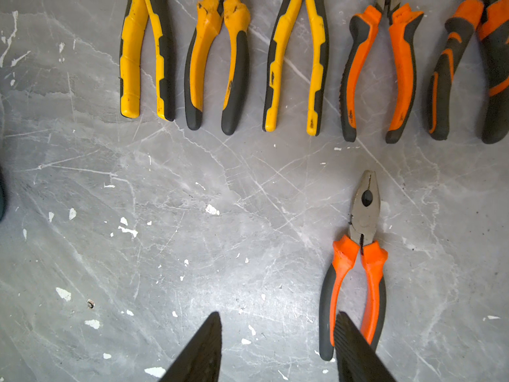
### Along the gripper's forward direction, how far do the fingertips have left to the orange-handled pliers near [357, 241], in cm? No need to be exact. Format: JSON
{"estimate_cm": 9}

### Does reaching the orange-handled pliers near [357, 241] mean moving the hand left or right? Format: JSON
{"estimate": "right"}

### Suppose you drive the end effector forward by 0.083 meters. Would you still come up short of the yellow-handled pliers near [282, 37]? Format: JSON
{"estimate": true}

